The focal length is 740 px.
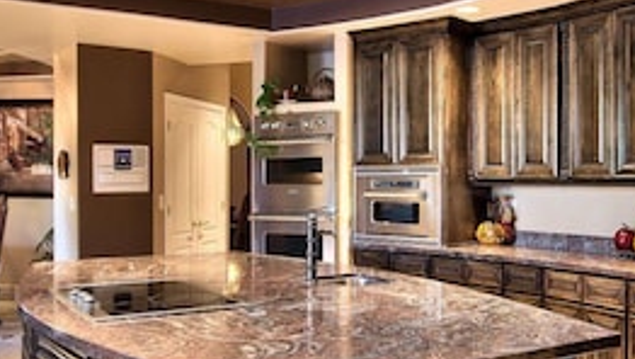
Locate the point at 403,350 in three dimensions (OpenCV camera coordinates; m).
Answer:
(0.22, 0.42, 1.82)

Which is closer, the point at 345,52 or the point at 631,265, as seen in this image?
the point at 631,265

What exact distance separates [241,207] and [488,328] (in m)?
6.42

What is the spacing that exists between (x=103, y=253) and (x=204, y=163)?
4.77 feet

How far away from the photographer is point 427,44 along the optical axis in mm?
4823

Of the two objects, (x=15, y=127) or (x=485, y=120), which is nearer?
(x=485, y=120)

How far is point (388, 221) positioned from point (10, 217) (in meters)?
4.83

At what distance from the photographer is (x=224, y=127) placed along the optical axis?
24.5 feet

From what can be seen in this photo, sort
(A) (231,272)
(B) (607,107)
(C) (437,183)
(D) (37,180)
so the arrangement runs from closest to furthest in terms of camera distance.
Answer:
(A) (231,272) < (B) (607,107) < (C) (437,183) < (D) (37,180)

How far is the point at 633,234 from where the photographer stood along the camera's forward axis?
4062mm

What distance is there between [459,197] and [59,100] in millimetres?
3293

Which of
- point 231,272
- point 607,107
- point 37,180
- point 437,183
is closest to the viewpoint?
point 231,272

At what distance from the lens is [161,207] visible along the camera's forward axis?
20.7ft

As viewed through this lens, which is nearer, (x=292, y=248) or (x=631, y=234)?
(x=631, y=234)

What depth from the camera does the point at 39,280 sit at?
10.2 feet

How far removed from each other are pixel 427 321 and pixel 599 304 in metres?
1.87

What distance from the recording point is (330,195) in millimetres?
5239

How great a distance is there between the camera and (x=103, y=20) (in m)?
4.87

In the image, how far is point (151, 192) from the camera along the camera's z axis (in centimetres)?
621

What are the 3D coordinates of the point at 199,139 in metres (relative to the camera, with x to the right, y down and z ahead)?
(-1.09, -0.38, 6.99)

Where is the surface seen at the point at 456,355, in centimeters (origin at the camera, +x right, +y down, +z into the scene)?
(34, 42, 176)

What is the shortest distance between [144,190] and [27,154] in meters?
2.53

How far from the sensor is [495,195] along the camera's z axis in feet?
16.4
